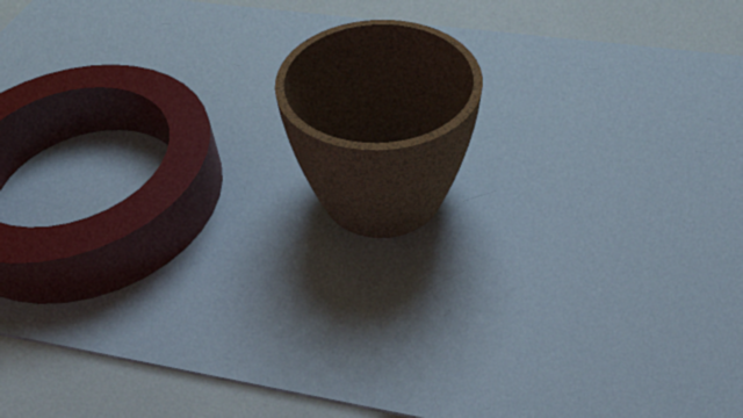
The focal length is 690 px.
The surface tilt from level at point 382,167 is 85°.
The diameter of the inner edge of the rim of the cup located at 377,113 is 64 millimetres.
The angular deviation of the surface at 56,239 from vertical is 90°.
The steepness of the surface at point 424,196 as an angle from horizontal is 78°.
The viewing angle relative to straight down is 42°.
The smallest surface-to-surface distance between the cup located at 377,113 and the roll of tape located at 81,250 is 34 millimetres.
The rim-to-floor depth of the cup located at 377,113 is 52 millimetres.
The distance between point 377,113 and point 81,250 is 122 millimetres.
